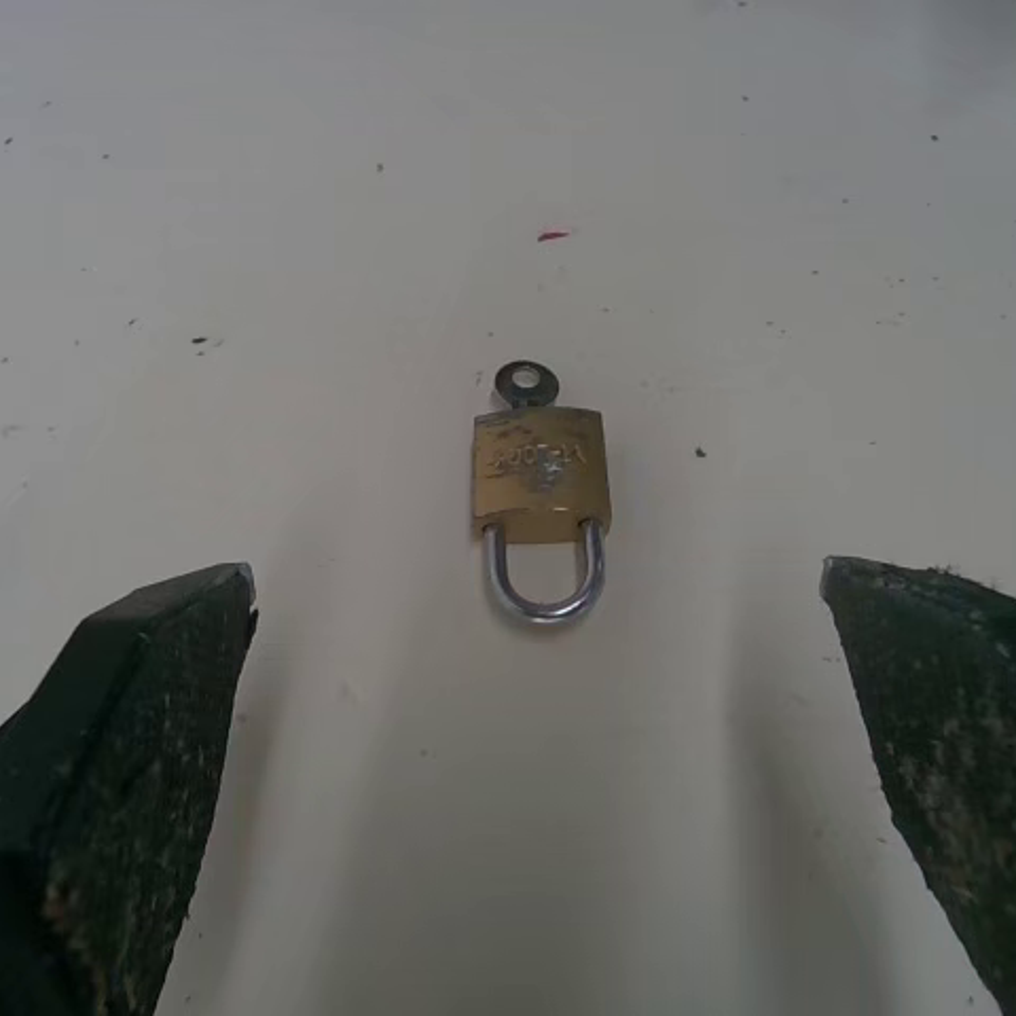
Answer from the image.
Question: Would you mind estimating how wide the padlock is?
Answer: 2.3 cm

